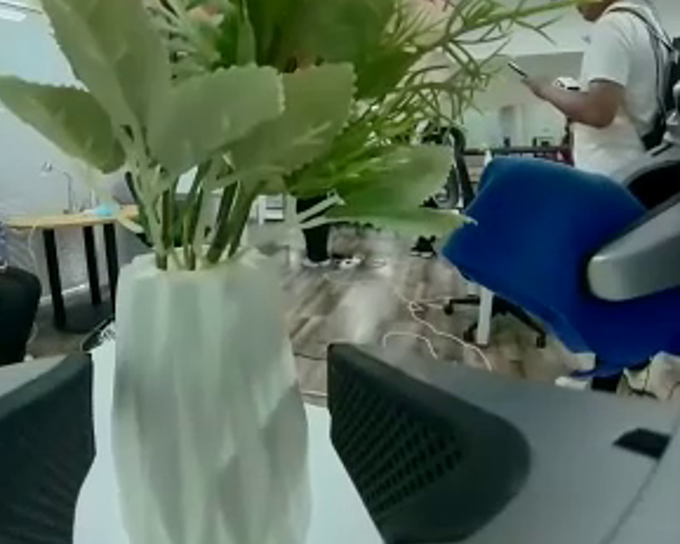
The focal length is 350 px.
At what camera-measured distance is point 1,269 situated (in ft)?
4.324

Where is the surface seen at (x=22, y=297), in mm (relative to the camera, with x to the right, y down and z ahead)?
(-1522, 222, 1326)

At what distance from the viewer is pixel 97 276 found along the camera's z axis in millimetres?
2401

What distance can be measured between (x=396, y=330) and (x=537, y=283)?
7.337 feet

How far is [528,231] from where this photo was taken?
0.596 feet

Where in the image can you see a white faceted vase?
(208, 460)

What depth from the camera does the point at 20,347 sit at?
1332 millimetres

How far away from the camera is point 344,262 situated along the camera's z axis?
374.6cm

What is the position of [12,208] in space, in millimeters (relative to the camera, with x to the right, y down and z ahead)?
(-2351, -355, 1851)

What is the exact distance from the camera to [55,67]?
193.3 cm

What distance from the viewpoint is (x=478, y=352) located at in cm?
210.0

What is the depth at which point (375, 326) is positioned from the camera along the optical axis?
2.426 m
